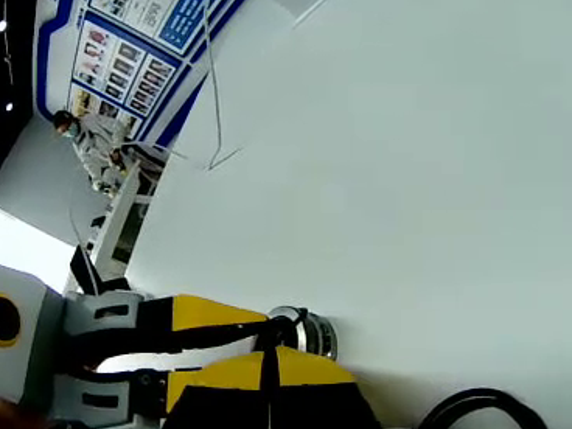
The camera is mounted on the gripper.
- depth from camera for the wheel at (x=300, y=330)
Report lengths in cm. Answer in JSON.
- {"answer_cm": 13.5}
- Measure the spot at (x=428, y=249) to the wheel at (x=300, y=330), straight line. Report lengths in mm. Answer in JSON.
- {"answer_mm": 63}
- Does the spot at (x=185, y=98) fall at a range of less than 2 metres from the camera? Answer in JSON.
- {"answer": false}
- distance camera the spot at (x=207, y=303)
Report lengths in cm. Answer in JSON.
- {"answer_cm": 15.2}
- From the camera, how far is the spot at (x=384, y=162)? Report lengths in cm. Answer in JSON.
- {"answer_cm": 16.4}
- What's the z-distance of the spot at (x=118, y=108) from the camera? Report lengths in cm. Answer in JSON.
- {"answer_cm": 327.3}
